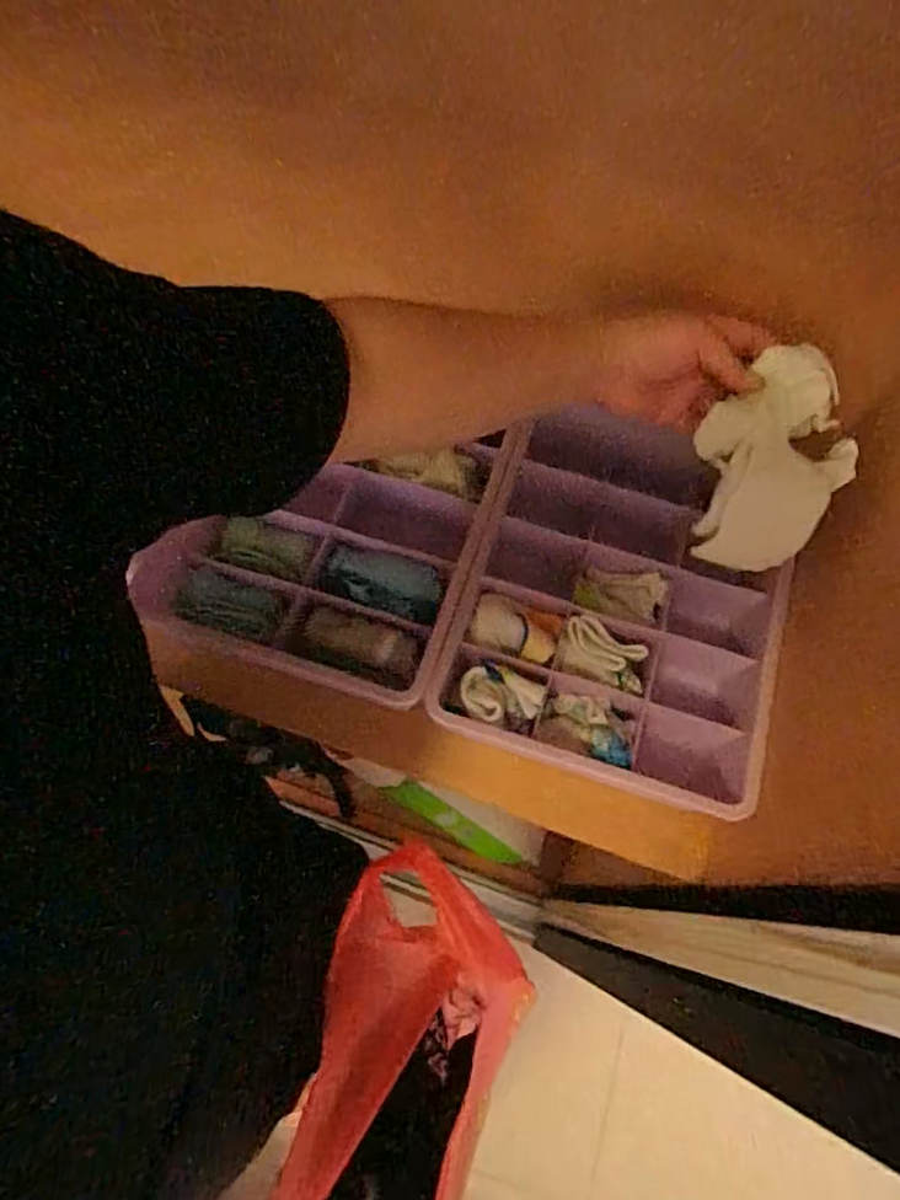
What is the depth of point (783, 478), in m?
0.444
